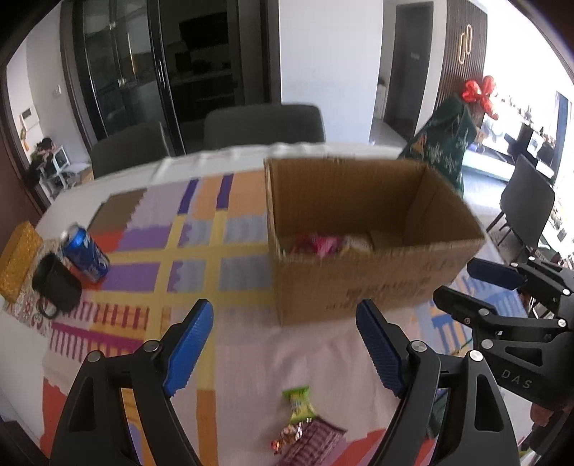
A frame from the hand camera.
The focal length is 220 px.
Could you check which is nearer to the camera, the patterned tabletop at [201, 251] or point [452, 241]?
Point [452, 241] is closer to the camera.
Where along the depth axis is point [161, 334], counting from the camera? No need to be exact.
I'd say 253 millimeters.
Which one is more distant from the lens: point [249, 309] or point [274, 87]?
Point [274, 87] is the more distant one.
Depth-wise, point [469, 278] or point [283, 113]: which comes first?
That's point [469, 278].
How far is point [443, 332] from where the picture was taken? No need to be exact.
The depth is 240 millimeters.
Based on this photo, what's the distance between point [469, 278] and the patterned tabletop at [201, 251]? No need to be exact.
Roughly 480 millimeters.
